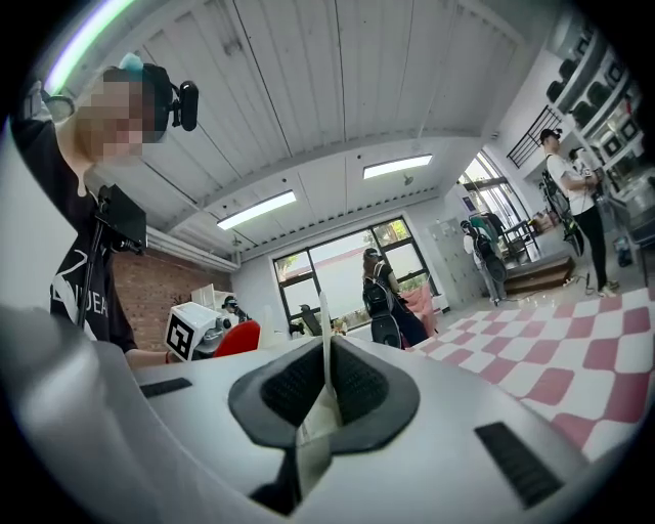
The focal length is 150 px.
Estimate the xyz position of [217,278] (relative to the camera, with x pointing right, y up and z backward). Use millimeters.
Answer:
(-2620, -438, -3127)

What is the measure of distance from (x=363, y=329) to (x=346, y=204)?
9.021ft

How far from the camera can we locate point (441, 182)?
3.31 metres

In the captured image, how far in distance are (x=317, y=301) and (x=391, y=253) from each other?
7.136ft

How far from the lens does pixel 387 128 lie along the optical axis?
5.571ft

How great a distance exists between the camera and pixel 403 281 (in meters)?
3.55

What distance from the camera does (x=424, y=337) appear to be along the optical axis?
4.726 feet

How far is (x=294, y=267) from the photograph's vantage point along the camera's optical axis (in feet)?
12.68

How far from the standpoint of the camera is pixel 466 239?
7.459 ft

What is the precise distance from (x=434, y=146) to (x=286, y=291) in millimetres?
4462

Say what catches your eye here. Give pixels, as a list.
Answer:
- thin white strap (324, 384)

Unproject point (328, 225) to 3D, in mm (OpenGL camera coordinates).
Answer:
(-45, 825, -3634)

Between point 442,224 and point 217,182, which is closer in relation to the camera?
point 217,182

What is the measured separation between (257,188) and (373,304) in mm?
2255

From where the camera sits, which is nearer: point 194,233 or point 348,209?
point 194,233

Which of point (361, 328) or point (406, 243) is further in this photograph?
point (406, 243)

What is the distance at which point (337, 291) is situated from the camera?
362.1cm

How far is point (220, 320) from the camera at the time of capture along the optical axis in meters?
0.22
